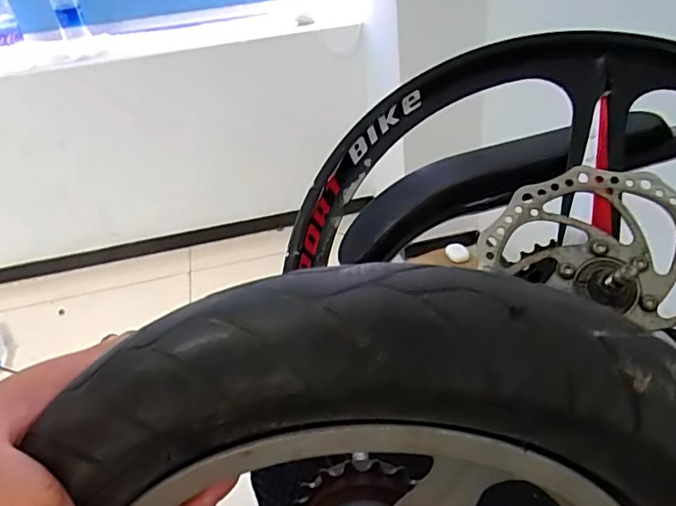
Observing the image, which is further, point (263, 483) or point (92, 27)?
point (92, 27)

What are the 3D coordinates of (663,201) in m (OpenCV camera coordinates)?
(0.198, -0.031, 0.331)

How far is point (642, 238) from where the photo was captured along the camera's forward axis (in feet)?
1.06

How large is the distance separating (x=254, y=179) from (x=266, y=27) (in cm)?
41.0

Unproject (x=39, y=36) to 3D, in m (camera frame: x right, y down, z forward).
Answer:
(-0.748, -0.544, 1.363)

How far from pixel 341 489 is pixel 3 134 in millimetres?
1513

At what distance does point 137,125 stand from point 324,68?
1.718 feet

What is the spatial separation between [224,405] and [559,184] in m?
0.27

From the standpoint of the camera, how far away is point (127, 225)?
1.53 m

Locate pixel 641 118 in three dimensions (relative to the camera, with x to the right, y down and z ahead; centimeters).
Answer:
(24.4, -10.9, 43.7)

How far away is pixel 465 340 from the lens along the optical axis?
0.471ft

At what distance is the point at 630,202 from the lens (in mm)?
337

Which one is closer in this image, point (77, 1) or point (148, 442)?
point (148, 442)

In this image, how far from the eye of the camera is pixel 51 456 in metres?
0.16

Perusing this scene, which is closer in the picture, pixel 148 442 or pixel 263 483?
pixel 148 442

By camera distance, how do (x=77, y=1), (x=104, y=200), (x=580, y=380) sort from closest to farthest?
(x=580, y=380)
(x=77, y=1)
(x=104, y=200)

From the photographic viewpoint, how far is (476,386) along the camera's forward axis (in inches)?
5.52

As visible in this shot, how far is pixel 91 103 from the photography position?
1424mm

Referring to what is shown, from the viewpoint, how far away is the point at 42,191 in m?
1.48

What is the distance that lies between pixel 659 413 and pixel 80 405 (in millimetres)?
167

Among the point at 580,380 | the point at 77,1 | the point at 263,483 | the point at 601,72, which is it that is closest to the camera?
the point at 580,380

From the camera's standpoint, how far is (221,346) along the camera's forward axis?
14.8 centimetres

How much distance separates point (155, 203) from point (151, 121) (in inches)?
8.88
